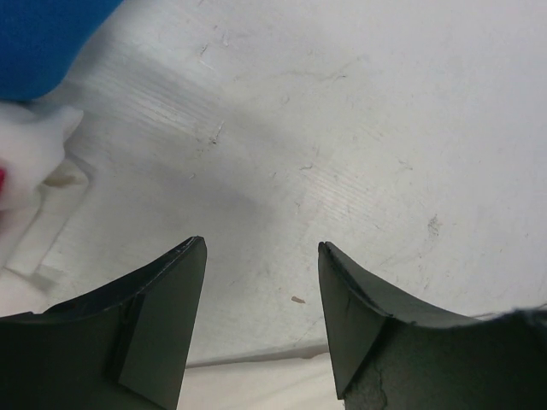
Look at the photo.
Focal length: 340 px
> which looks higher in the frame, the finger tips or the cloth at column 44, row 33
In the frame, the cloth at column 44, row 33 appears higher than the finger tips.
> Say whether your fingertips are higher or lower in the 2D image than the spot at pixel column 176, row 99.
In the 2D image, the fingertips appear lower than the spot at pixel column 176, row 99.
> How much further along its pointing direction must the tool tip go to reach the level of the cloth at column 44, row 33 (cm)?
It's 1.9cm.
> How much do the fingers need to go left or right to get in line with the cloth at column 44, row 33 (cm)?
Maybe 6.2cm left.
